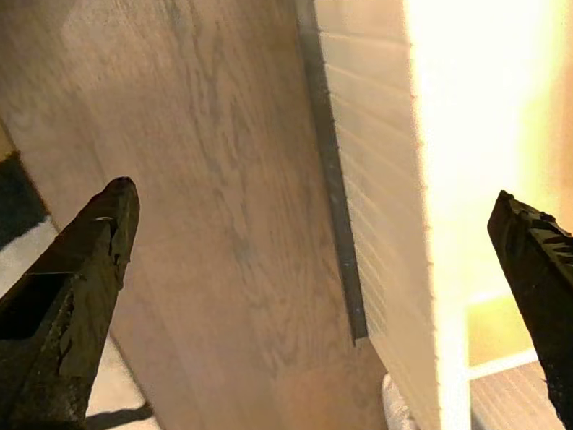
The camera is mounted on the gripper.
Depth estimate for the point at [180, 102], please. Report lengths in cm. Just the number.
59.0
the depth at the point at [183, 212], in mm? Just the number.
646
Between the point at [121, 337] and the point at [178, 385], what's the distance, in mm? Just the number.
133
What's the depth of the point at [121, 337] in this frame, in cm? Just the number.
69.7
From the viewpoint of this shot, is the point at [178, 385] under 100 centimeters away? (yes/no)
yes
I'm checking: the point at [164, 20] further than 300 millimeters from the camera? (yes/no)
yes
